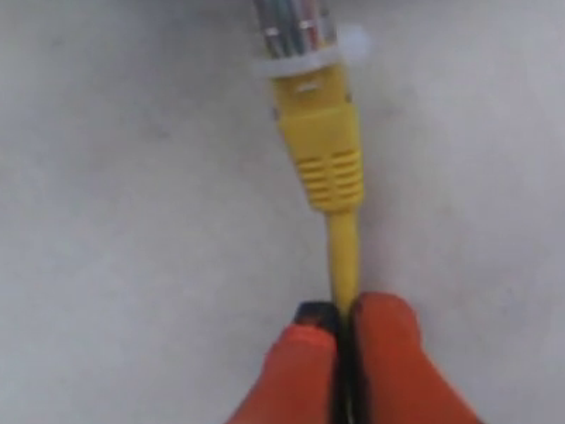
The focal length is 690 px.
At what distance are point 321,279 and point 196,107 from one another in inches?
1.58

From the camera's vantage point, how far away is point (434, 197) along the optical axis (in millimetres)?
128

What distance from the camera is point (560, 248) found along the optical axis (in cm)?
13.0

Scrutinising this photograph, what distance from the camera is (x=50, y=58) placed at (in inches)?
4.88

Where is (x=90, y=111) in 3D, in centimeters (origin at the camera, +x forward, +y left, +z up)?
(12.6, 3.4, 1.8)

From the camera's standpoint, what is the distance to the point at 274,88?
104 mm

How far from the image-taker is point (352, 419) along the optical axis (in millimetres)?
114

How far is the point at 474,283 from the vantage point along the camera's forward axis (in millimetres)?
133

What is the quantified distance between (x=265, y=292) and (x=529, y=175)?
0.06m

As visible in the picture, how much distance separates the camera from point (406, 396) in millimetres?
85

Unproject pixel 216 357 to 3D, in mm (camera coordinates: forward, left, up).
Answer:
(140, 13, -28)

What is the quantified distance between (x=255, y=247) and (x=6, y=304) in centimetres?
4.9

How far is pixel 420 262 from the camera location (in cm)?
13.2

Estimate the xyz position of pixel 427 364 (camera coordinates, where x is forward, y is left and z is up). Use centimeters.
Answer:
(9.4, -2.0, -2.0)

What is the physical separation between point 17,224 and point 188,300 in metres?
0.03

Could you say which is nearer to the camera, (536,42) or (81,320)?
(536,42)

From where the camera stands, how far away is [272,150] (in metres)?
0.13

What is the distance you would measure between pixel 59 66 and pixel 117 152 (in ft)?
0.06

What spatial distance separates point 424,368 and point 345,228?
32 millimetres
